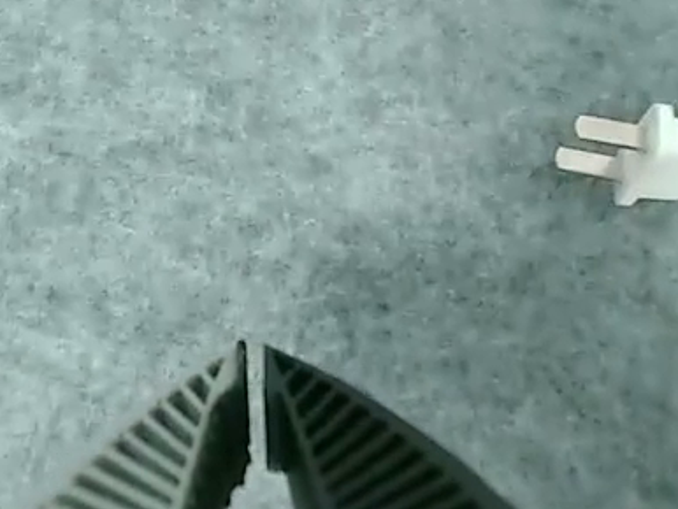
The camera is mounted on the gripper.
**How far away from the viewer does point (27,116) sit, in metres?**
Estimated at 0.168 metres.

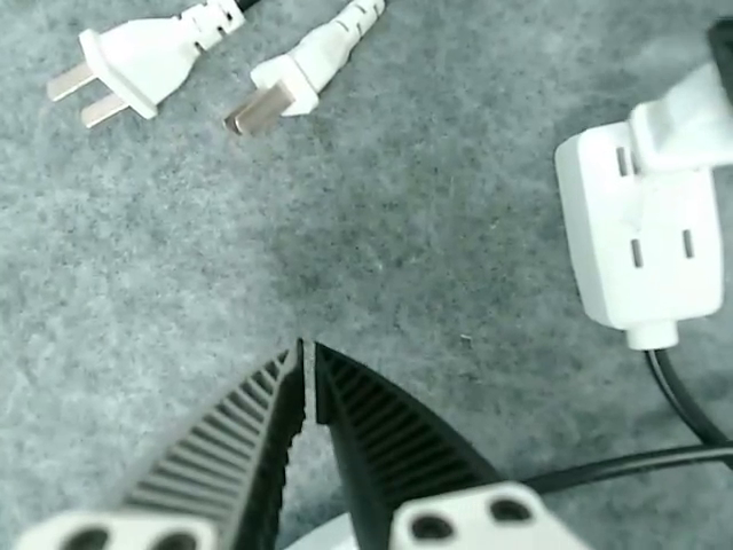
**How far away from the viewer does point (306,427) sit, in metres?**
Estimated at 0.143 metres.

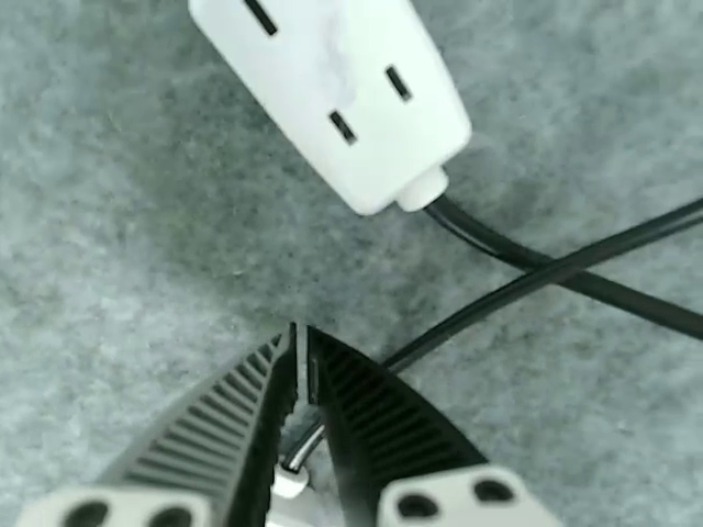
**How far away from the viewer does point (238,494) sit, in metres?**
Estimated at 0.076 metres.

